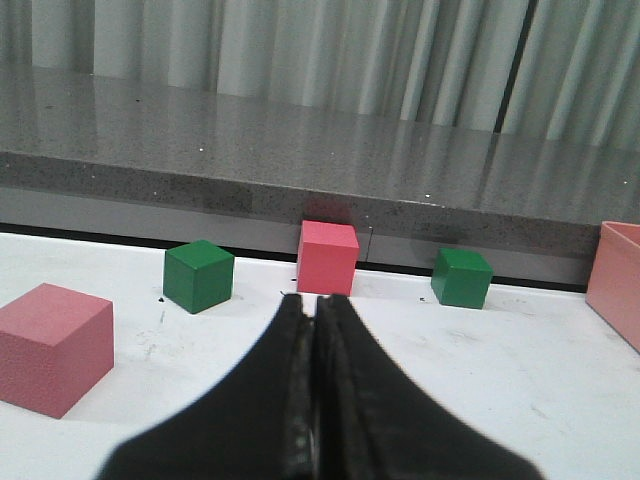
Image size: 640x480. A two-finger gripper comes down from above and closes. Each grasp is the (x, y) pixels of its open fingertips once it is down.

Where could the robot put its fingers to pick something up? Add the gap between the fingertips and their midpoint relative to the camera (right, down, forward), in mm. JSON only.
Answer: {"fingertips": [[155, 288], [236, 274]], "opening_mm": 83, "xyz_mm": [-121, 62, 485]}

